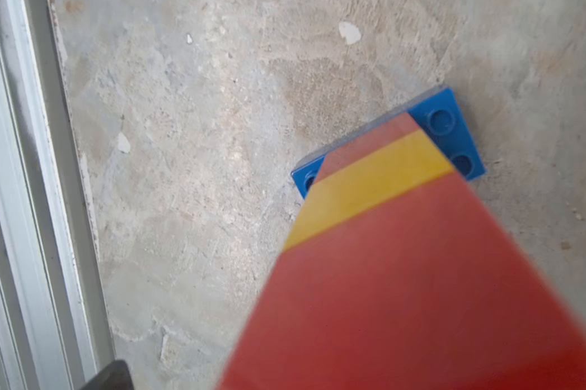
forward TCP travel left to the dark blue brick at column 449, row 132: 6.1 cm.
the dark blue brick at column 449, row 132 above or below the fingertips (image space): Above.
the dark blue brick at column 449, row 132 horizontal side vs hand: Right.
